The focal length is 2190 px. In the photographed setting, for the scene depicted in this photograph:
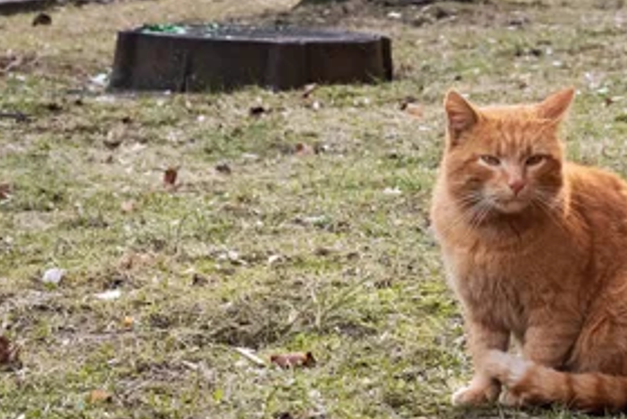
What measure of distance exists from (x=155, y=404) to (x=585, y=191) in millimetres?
1127

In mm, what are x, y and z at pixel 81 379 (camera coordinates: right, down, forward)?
(-569, 418, 5450)

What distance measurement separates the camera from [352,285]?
21.0ft

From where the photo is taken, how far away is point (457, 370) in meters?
5.48

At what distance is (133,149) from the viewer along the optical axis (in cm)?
912

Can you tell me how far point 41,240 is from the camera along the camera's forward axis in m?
7.21

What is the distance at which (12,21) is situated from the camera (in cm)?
1441

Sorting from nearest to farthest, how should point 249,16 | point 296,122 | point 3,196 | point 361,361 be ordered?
point 361,361
point 3,196
point 296,122
point 249,16

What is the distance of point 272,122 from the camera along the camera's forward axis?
9.61 metres

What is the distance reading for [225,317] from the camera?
19.8 feet

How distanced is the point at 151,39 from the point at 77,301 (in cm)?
458

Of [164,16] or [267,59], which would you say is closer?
[267,59]

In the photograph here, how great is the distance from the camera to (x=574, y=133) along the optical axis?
9.23 metres

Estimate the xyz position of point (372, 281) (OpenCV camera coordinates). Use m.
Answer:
(0.17, 0.21, 6.46)

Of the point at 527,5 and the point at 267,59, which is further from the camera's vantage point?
the point at 527,5

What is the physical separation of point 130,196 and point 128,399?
9.25 feet

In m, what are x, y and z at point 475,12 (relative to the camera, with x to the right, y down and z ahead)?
(1.04, -1.26, 13.99)

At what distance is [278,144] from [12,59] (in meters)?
3.50

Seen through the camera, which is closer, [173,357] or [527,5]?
[173,357]

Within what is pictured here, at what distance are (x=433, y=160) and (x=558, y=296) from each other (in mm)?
3738

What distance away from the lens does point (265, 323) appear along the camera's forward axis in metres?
5.96

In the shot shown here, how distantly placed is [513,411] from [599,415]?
0.63 ft

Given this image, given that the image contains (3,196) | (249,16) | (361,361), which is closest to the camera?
(361,361)
